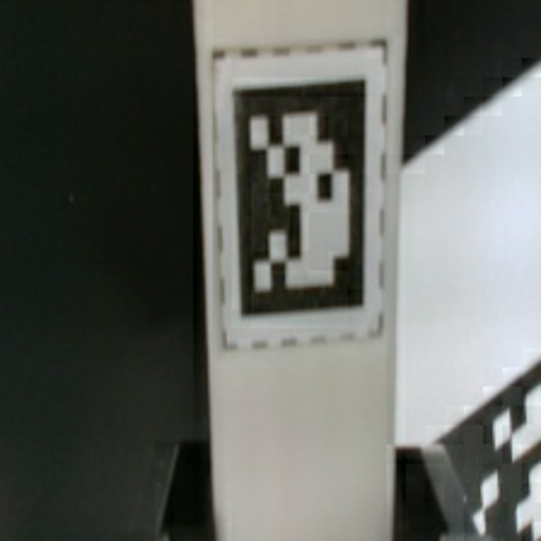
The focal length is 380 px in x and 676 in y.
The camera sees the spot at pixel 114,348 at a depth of 10 cm.
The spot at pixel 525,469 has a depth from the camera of 13 cm.
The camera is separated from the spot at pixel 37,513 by 10 cm.
